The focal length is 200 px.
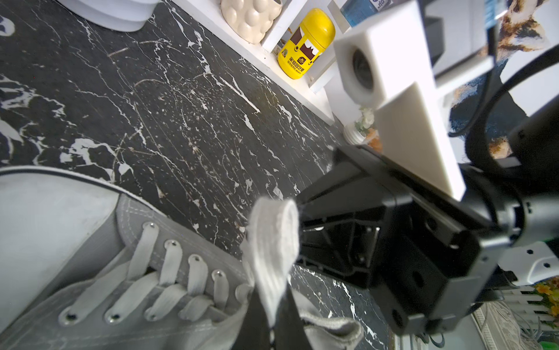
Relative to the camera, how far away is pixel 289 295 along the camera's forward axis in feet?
0.248

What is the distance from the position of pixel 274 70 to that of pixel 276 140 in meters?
0.175

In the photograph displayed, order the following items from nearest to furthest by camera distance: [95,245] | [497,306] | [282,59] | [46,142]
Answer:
[95,245] < [46,142] < [282,59] < [497,306]

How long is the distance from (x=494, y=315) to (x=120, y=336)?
0.832 metres

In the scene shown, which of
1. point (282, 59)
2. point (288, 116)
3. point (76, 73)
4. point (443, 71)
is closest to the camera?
point (443, 71)

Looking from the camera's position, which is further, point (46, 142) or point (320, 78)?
point (320, 78)

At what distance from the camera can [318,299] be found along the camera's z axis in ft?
0.748

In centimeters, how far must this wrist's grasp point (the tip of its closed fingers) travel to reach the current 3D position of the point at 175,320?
6.9

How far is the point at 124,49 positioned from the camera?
0.688 feet

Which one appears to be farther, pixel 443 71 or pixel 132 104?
pixel 132 104

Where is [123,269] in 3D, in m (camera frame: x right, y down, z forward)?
(-0.086, 0.053, 0.112)

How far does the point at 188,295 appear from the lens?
0.124 meters

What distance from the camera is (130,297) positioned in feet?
0.346

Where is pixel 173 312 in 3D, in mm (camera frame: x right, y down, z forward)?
(-59, 79, 116)

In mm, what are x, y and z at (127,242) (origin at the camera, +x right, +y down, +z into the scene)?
(-91, 42, 121)

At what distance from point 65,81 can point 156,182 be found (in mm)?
104

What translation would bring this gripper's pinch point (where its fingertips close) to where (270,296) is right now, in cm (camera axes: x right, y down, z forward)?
(-0.1, -0.6, -2.2)

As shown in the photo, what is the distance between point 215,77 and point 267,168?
0.151m

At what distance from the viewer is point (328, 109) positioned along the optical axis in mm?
529

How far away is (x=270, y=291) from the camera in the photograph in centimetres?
7.5

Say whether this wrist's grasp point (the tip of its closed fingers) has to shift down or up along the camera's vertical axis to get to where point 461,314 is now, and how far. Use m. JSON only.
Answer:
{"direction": "down", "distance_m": 0.021}

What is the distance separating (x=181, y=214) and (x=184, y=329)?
0.263 feet

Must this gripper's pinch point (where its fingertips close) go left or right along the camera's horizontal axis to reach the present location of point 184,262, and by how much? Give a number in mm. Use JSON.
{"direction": "left", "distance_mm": 61}

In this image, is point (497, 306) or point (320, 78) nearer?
point (320, 78)

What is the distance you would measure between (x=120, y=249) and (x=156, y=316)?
4.3 cm

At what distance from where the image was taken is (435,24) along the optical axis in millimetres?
81

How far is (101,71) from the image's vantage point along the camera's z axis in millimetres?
182
